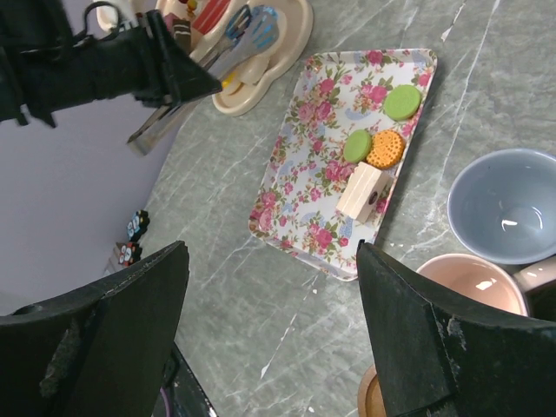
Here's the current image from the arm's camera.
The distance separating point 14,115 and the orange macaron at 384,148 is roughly 0.382 m.
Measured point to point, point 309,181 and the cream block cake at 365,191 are 0.110 m apart.
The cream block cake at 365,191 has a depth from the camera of 0.400 m.
